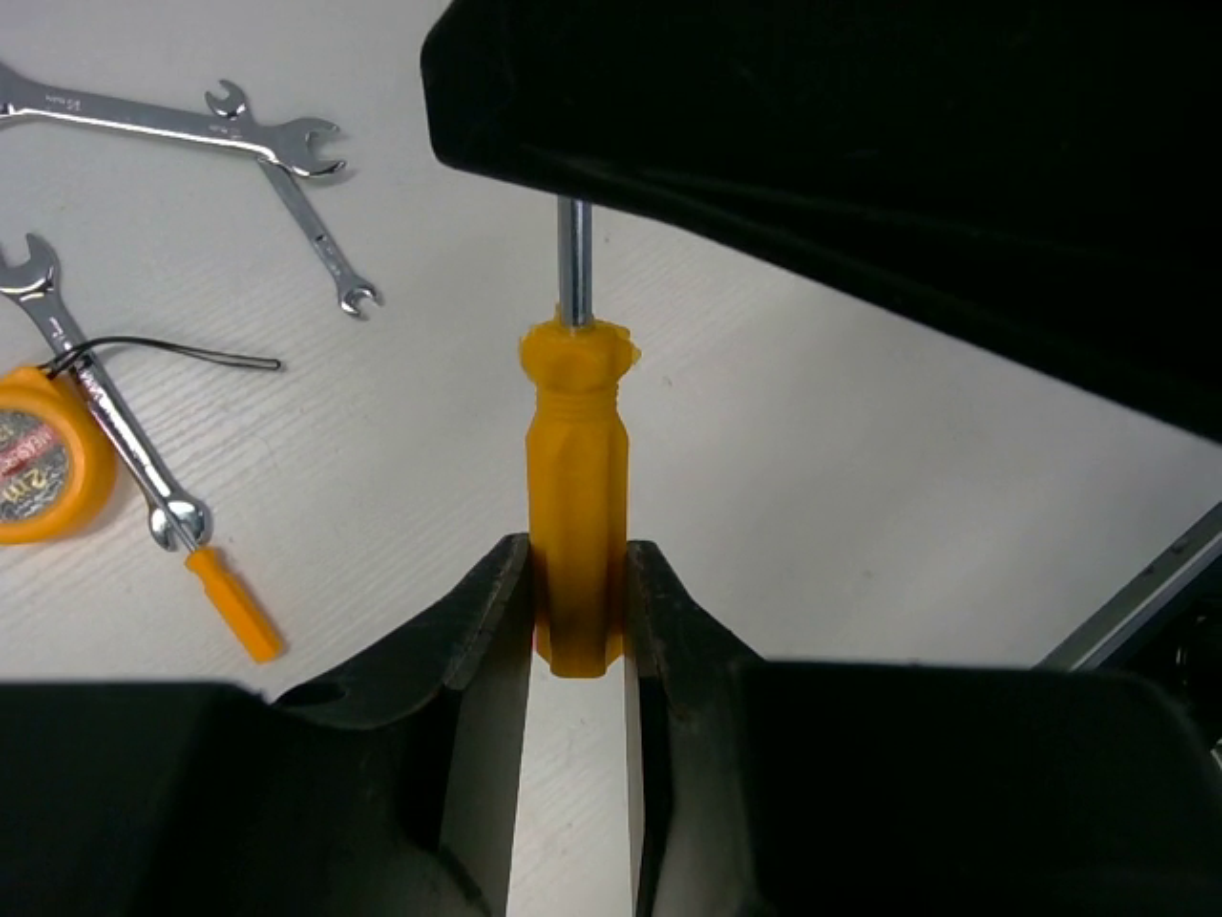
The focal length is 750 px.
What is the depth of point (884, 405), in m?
0.36
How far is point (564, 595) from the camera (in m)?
0.14
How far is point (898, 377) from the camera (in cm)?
35.8
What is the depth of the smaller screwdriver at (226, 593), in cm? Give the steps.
Real size ≈ 6.9 cm
Opposite edges: (169, 513), (274, 659)
Apparent size = √((274 − 169)² + (659 − 513)²) = 180 px
Depth = focal length × real size / apparent size = 750 × 6.9 / 180 = 28.8 cm
